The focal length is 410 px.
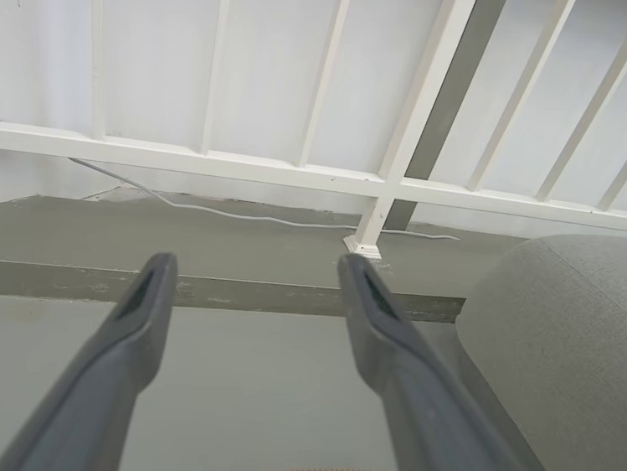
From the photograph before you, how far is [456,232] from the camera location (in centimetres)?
122.1

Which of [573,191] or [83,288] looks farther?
[573,191]

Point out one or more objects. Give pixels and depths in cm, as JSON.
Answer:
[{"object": "white railing", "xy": [211, 159], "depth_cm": 75.6}]

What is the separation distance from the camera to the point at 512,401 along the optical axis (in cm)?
62.2

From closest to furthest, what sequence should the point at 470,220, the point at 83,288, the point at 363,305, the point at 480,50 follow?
the point at 363,305
the point at 83,288
the point at 480,50
the point at 470,220

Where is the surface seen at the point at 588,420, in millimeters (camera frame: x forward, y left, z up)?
(522, -319, -217)

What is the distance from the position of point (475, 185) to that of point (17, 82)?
947mm

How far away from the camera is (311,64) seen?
95.9 centimetres

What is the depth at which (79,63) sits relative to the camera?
2.493 ft

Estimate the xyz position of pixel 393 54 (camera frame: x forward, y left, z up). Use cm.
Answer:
(100.5, -18.2, 42.2)

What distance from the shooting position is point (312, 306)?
83.8 cm

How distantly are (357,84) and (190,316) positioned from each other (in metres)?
0.67

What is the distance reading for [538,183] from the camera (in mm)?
1114

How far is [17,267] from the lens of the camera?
2.078ft

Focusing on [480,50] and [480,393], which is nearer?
[480,393]

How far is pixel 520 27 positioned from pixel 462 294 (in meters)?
0.60

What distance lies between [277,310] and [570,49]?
2.798 feet

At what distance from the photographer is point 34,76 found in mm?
701
